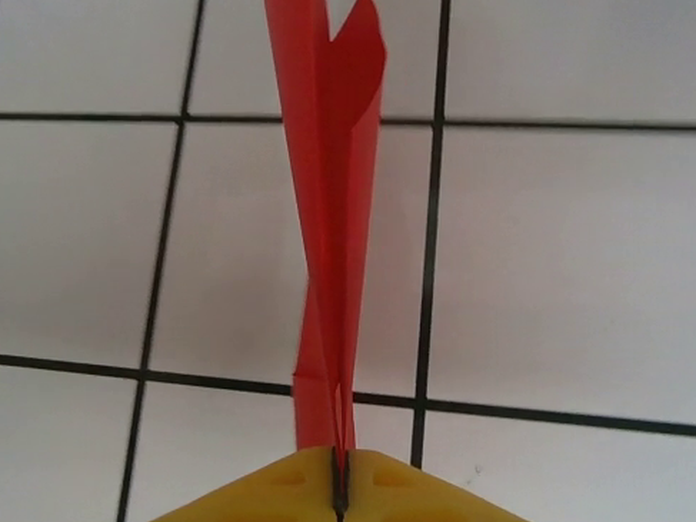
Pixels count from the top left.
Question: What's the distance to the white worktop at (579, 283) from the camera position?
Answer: 18.8 cm

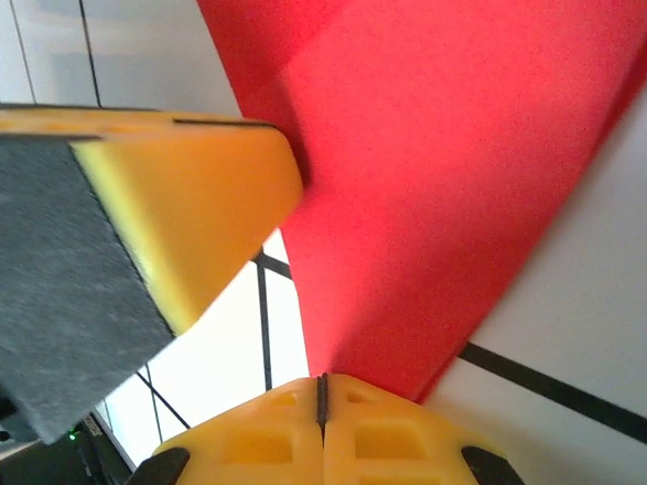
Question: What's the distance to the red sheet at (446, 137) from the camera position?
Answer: 6.7 cm

